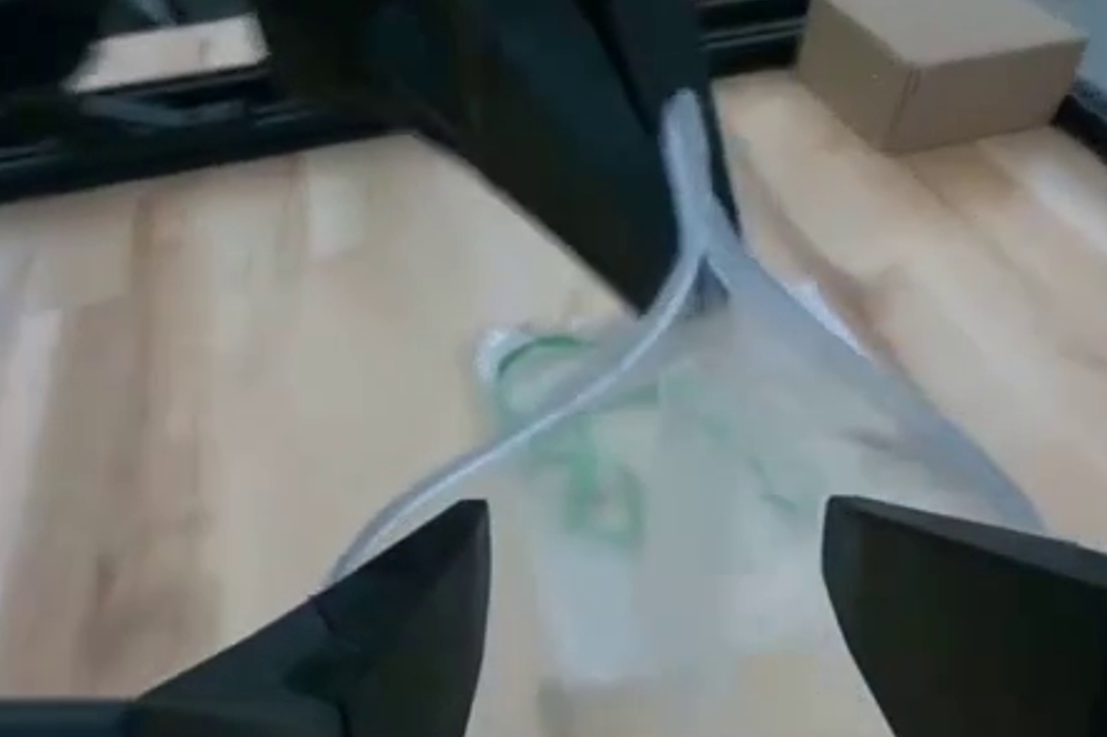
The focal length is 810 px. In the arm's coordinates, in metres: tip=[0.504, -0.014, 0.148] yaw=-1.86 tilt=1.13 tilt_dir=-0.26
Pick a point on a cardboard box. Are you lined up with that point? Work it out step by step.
Cardboard box: pixel (940, 58)
Spot straight below the gripper: below the picture
Offset right in the picture ≈ 0.163 m
Offset up in the picture ≈ 0.336 m
Picture right, in the arm's axes = (cos(yaw), sin(yaw)) = (cos(-1.86), sin(-1.86)) = (-0.285, -0.958)
Picture up, in the arm's axes = (-sin(yaw), cos(yaw)) = (0.958, -0.285)
Move = offset right × picture right + offset up × picture up = 0.163 × (-0.285, -0.958) + 0.336 × (0.958, -0.285) = (0.275, -0.252) m
Target = tip + move = (0.504, -0.014) + (0.275, -0.252) = (0.779, -0.266) m
Distance to move = √(0.275² + (-0.252)²) = 0.373 m
Lined up (within 0.02 m)? 0.373 ≥ 0.02, so no
